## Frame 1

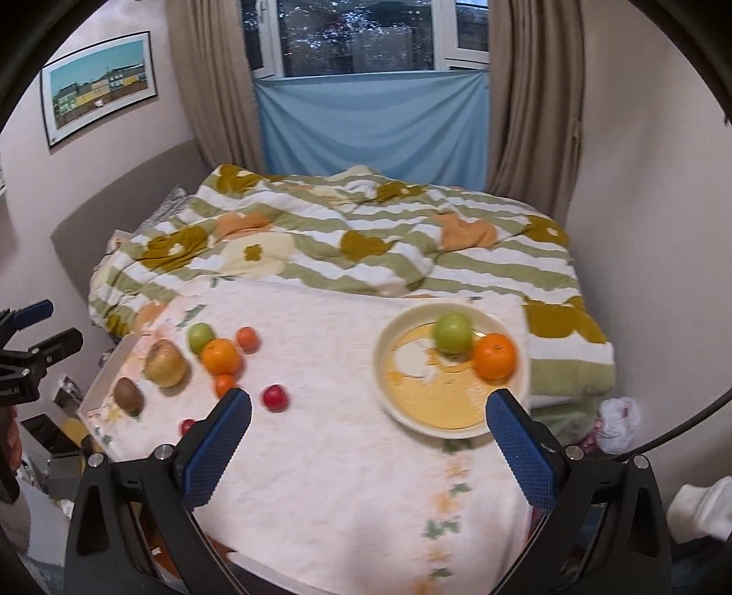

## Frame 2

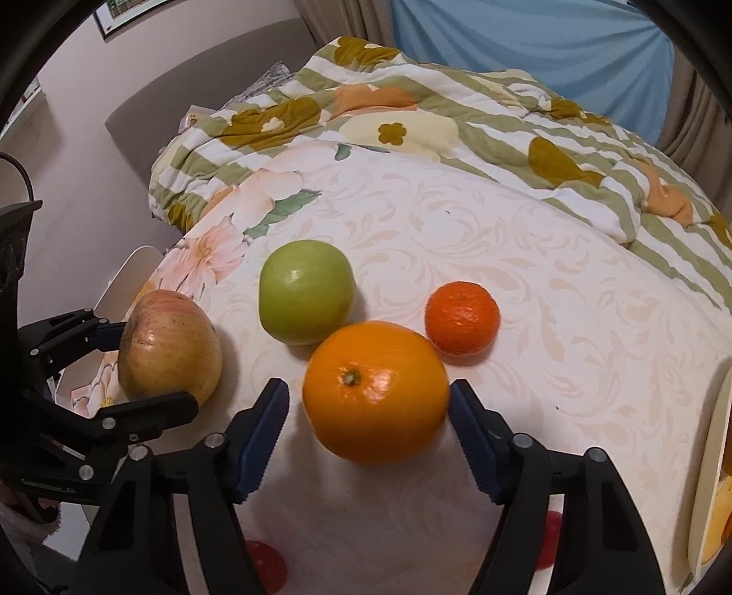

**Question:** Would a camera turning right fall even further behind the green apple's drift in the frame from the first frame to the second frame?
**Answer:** Yes.

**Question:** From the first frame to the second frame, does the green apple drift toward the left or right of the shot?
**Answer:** Left.

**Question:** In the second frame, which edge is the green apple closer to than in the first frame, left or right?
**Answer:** Left.

